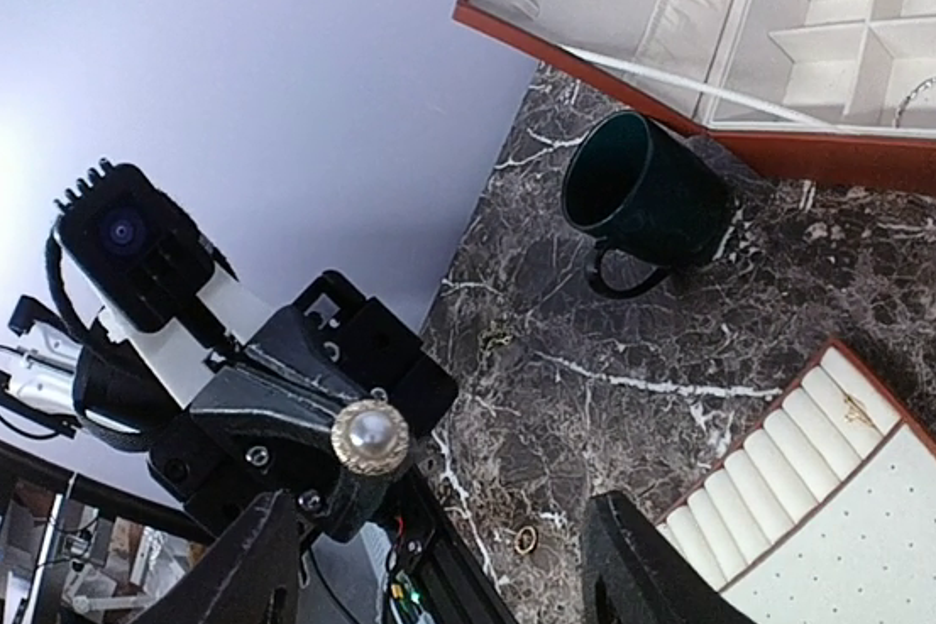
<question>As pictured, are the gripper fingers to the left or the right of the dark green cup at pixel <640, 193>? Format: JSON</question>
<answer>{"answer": "left"}</answer>
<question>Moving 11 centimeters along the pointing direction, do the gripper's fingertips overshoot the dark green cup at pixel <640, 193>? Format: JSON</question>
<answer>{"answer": false}</answer>
